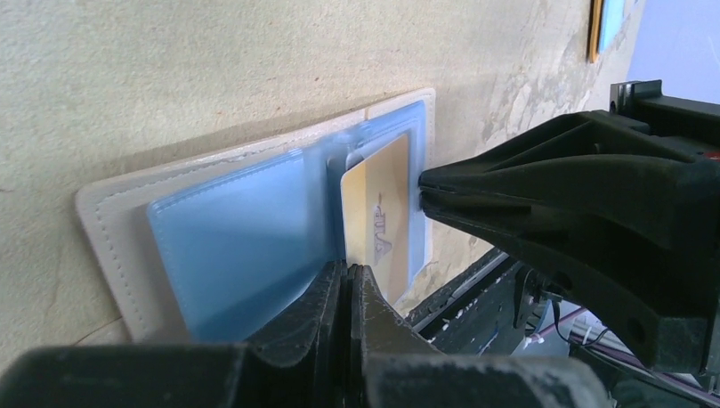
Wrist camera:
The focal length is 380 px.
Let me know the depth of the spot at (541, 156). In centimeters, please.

Approximately 16.3 centimeters.

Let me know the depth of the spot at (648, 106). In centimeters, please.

It's about 15.1 centimeters away.

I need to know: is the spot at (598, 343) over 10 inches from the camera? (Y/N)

Y.

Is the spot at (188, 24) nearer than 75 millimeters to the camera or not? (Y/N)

N.

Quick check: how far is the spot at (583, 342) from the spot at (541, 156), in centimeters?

I get 71.9 centimeters.

